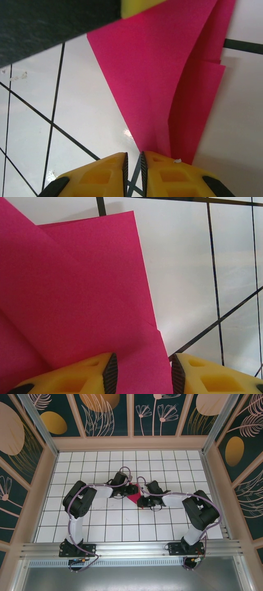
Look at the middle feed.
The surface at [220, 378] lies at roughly 2.7 inches from the camera.
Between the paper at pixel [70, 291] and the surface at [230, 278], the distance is 6.1 inches.
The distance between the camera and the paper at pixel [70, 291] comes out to 3.2 inches.
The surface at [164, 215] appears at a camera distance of 4.8 inches.
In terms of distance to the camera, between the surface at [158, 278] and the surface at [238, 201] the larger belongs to the surface at [238, 201].
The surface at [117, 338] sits 3.8 inches from the camera.
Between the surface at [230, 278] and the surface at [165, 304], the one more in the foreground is the surface at [165, 304].
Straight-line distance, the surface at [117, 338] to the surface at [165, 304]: 1.7 inches.
